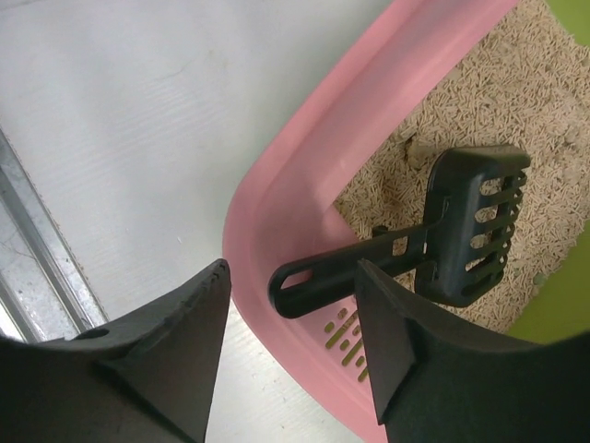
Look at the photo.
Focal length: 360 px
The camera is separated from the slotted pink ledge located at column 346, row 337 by 18.2 cm.
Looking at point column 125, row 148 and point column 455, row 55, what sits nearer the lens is point column 455, row 55.
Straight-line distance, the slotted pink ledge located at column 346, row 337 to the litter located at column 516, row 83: 23.6 cm.
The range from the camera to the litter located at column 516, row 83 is 27.1 cm.
